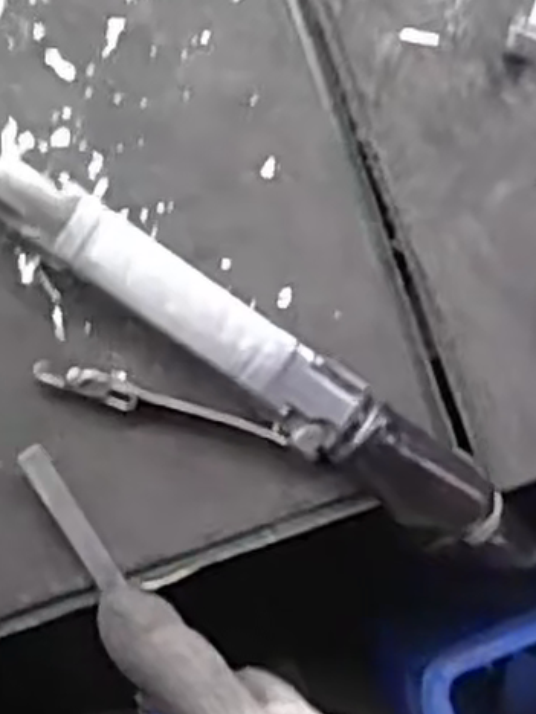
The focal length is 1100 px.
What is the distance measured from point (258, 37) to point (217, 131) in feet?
0.12

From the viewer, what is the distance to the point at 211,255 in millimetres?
403

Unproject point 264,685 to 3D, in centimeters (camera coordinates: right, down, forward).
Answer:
(-0.1, 12.3, 40.1)

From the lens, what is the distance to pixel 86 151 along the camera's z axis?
0.40 m

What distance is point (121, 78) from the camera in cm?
40.7

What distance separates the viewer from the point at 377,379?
0.41 m

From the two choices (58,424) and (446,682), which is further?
(446,682)

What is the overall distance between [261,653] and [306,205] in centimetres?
38.6

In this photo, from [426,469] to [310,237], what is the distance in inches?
3.69

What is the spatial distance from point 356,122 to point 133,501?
0.16 meters

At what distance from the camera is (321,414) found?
0.38m

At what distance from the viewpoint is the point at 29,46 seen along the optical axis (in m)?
0.40

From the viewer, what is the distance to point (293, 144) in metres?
0.41

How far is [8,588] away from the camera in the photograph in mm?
373

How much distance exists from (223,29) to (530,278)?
0.14 metres

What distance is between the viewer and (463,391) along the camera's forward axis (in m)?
0.41

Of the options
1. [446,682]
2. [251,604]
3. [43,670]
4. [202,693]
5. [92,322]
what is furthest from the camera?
[251,604]

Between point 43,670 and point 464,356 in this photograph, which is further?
point 43,670

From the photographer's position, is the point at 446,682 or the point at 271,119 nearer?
the point at 271,119

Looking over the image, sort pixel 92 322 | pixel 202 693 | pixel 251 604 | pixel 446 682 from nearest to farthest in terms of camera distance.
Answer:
pixel 202 693 → pixel 92 322 → pixel 446 682 → pixel 251 604

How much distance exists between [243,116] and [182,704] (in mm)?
209

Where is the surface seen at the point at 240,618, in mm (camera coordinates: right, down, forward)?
(-17, 171, 707)

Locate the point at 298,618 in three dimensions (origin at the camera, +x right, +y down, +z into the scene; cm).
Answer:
(2.1, 17.2, 71.2)
